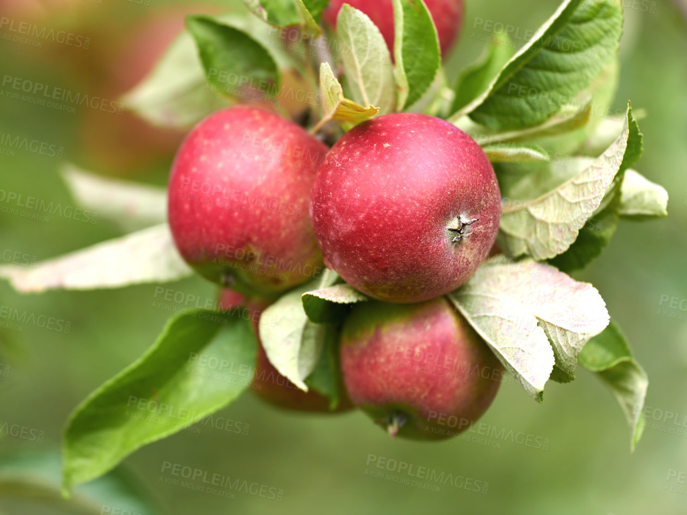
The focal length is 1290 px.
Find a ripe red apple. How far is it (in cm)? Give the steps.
Pixel: (405, 208)
Endpoints: (331, 267), (480, 146)
Apparent span = √((480 − 331)² + (267 − 146)²) = 192 px
Actual span ≈ 6.7 cm
Distance from the camera = focal length × actual span / apparent span = 1290 × 6.7 / 192 = 45.0 cm
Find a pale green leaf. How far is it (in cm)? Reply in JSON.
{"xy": [105, 265], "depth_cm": 53.0}
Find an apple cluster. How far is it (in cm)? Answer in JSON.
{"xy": [357, 213], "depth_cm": 44.8}
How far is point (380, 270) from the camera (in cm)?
44.9
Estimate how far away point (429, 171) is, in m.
0.445
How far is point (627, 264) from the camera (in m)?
0.865
